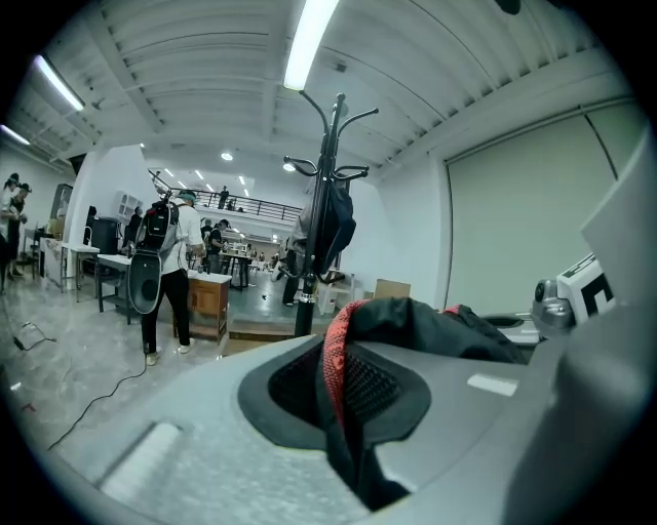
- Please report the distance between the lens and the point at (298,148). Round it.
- About 2.0 m
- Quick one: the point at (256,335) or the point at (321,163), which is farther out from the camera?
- The point at (256,335)
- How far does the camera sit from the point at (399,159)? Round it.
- About 2.0 m
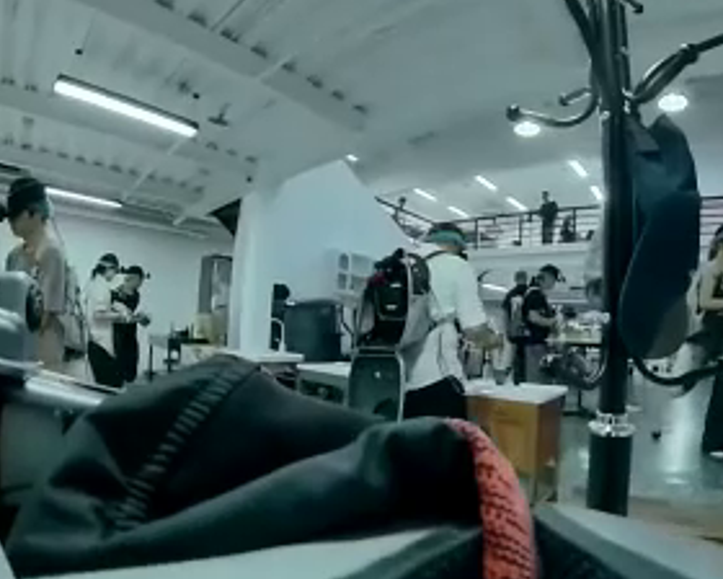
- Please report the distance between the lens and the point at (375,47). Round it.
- About 2.5 m
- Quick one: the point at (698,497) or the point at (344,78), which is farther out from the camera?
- The point at (344,78)
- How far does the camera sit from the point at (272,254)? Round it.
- About 4.3 m
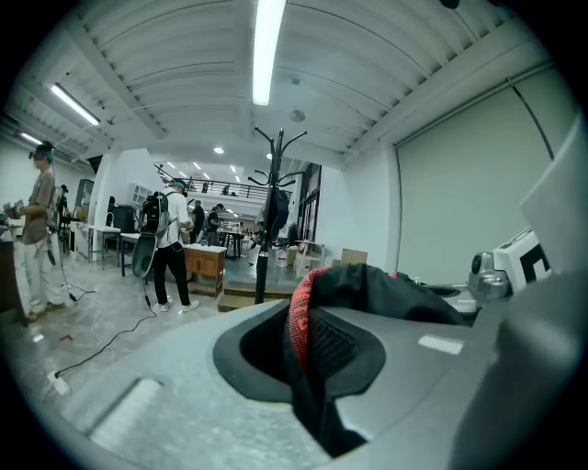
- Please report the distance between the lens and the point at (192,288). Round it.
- About 1.9 m
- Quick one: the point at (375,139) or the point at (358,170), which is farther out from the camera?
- The point at (358,170)
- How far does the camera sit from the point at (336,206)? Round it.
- About 2.9 m
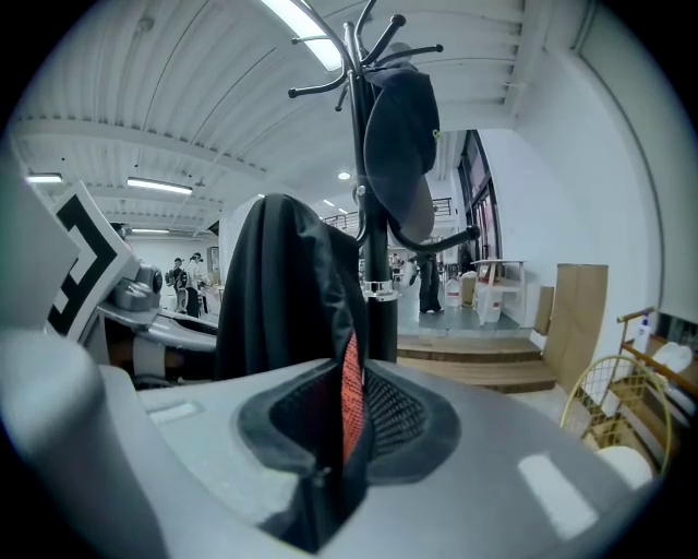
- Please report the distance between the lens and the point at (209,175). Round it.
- About 2.1 m
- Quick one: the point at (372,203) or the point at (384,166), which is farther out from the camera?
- The point at (372,203)
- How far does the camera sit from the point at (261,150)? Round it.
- About 1.9 m
